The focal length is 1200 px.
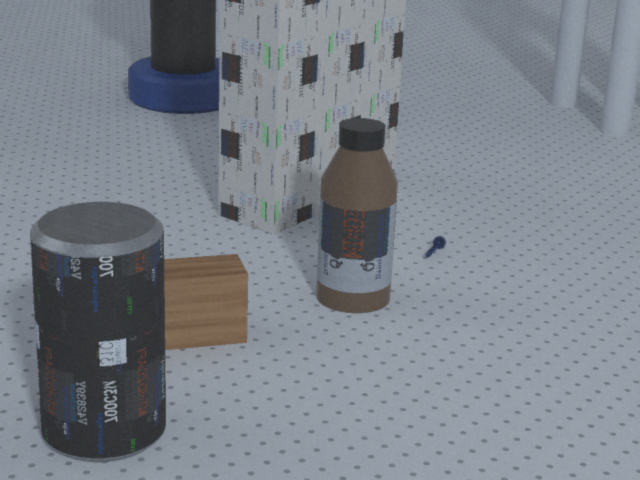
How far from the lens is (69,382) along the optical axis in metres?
0.600

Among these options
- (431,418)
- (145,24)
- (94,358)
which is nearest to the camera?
(94,358)

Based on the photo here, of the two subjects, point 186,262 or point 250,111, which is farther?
point 250,111

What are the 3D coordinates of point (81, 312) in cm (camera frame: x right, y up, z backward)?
(-11.6, -3.5, -58.3)

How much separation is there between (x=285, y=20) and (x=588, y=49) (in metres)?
0.771

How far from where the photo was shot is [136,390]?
23.96 inches

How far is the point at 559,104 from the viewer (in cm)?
127.5

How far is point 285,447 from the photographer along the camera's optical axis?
64.0 cm

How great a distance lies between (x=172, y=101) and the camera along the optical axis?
1.191 metres

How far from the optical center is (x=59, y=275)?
0.578m

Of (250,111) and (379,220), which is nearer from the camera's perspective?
(379,220)

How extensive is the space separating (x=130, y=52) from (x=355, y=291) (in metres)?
0.729

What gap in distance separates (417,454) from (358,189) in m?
0.193

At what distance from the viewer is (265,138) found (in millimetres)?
892

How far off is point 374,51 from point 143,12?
29.49 inches

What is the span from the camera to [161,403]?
63.1cm

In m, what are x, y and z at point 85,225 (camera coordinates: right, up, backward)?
(-0.116, 0.007, -0.596)
